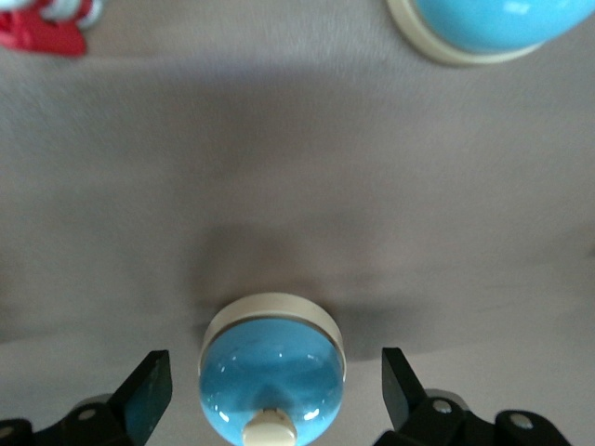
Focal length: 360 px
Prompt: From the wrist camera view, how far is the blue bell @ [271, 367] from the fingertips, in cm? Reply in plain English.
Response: The gap from the gripper tips to the blue bell @ [271, 367] is around 3.7 centimetres.

